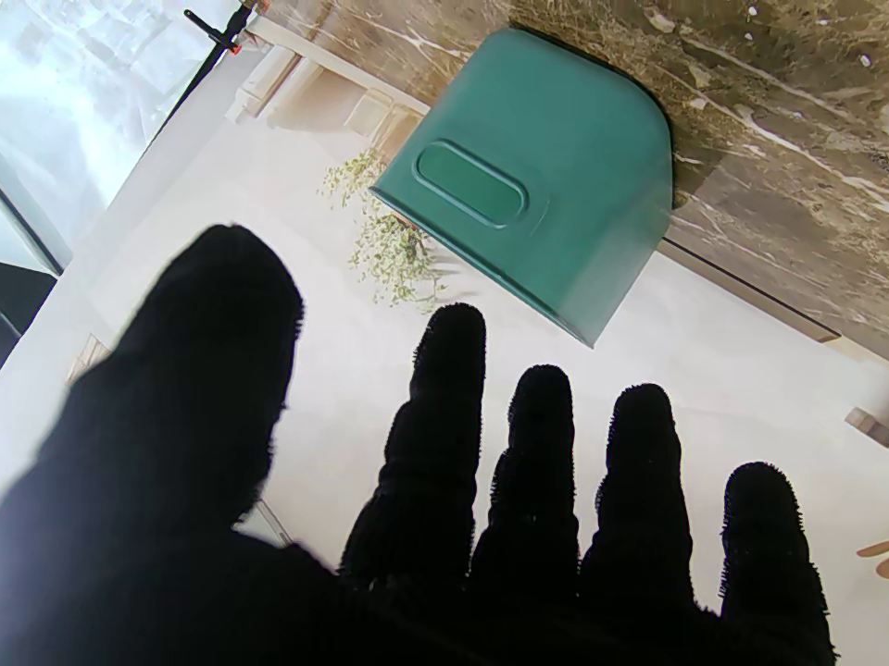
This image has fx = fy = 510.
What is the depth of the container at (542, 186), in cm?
30.8
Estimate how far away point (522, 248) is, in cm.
29.5
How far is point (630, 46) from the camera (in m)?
0.278
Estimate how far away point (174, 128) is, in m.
1.041
